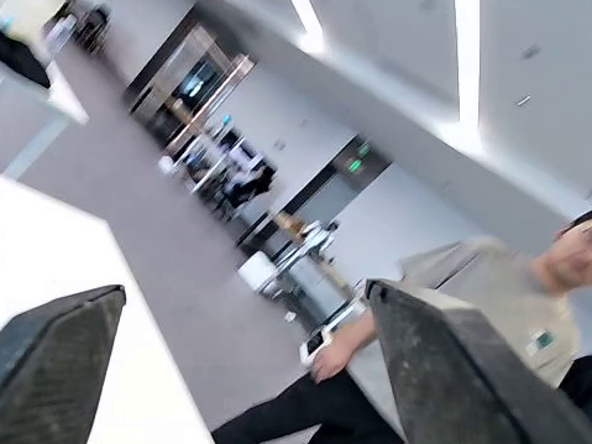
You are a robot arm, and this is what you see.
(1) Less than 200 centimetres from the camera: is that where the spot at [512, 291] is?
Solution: Yes
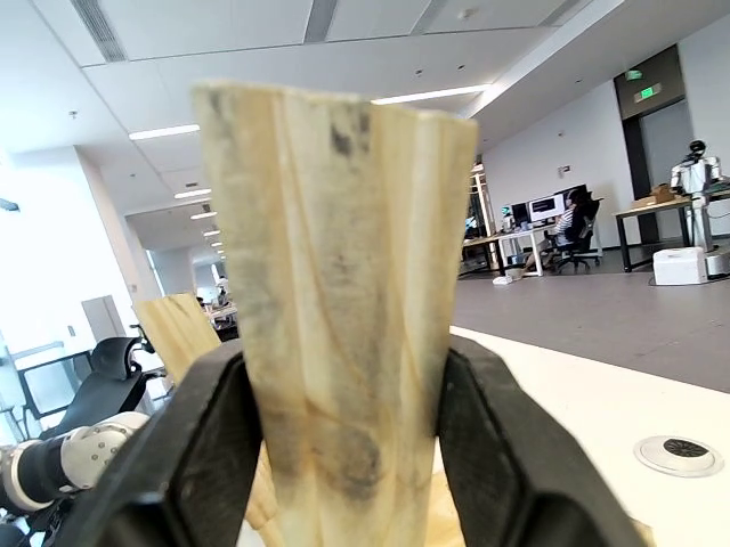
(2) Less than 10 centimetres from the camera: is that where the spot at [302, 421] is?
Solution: Yes
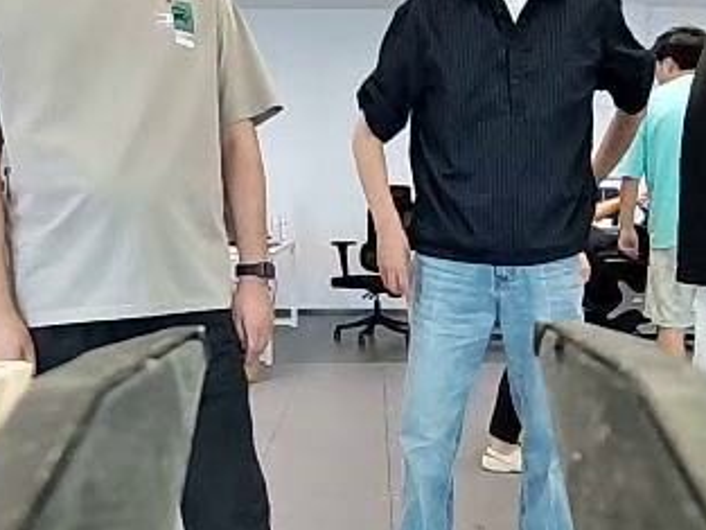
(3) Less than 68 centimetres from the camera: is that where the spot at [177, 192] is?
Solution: No
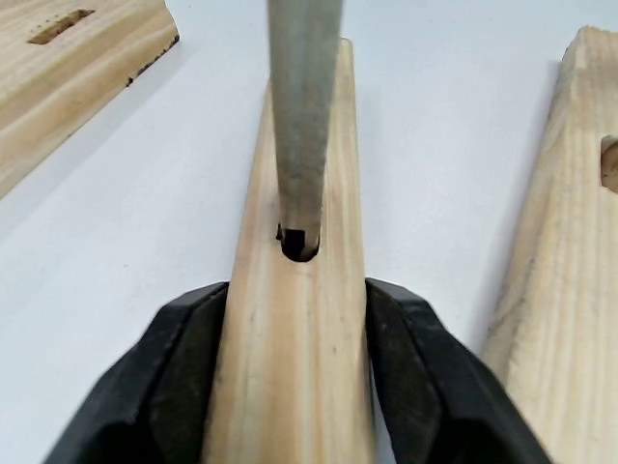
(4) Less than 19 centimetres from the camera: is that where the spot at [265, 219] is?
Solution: Yes
